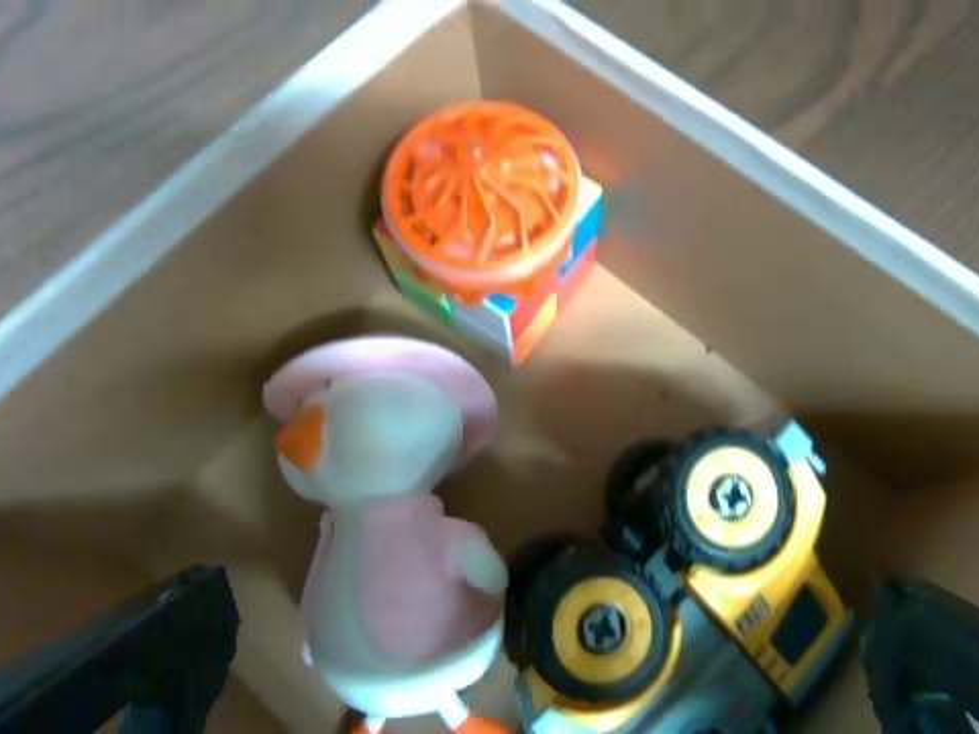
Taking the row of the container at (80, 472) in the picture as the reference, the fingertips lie below it.
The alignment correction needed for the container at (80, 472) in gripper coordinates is 11.7 cm left and 2.6 cm down.
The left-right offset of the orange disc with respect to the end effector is 1.3 cm left.
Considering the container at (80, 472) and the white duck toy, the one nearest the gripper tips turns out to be the white duck toy.
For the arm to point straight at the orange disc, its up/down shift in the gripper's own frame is 4.2 cm up.
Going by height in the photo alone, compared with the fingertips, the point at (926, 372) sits higher.
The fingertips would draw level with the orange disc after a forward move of 9.5 cm.
